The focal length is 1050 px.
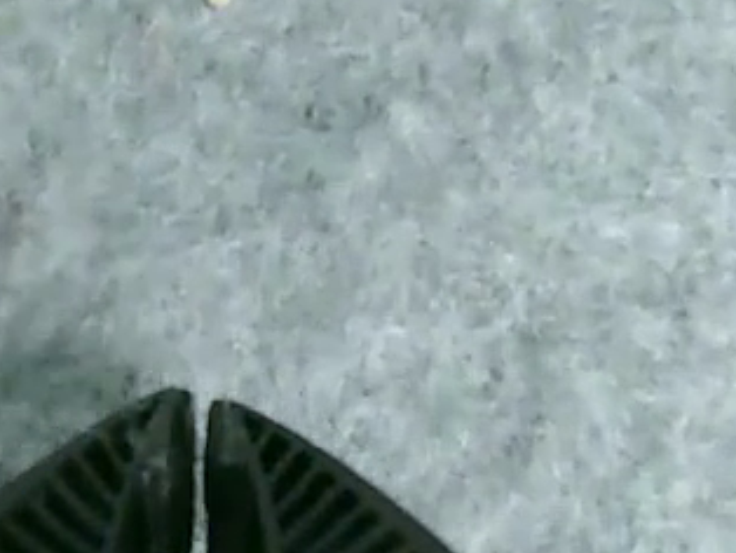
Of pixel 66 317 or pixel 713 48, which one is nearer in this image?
pixel 66 317

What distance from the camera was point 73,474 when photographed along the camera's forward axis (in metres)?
0.109

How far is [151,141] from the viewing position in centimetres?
14.6

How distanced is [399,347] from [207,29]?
54 millimetres

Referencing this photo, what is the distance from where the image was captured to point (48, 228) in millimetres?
142

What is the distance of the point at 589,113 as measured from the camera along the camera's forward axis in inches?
6.09

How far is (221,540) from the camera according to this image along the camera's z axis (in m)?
0.115

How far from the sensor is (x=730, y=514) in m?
0.146

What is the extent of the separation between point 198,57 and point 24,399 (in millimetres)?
54

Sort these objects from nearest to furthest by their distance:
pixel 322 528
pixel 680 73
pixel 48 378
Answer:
pixel 322 528 → pixel 48 378 → pixel 680 73

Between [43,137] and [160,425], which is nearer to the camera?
[160,425]

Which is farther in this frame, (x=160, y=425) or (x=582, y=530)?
(x=582, y=530)

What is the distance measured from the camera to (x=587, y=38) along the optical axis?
0.516 ft

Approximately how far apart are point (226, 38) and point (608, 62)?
0.183 ft

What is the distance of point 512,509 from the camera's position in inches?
5.58

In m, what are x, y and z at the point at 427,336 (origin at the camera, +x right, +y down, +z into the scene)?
(0.008, 0.008, 0.145)

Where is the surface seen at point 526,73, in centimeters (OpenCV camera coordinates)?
(2.3, -3.0, 15.5)

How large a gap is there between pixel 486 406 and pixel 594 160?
39 mm

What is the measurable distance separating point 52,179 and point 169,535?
5.6 cm

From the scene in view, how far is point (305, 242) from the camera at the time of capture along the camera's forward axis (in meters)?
0.146

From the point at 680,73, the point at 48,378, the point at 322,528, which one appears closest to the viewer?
the point at 322,528

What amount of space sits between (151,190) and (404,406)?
0.149 feet

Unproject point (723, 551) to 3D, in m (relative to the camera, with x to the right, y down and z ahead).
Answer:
(0.046, 0.036, 0.144)
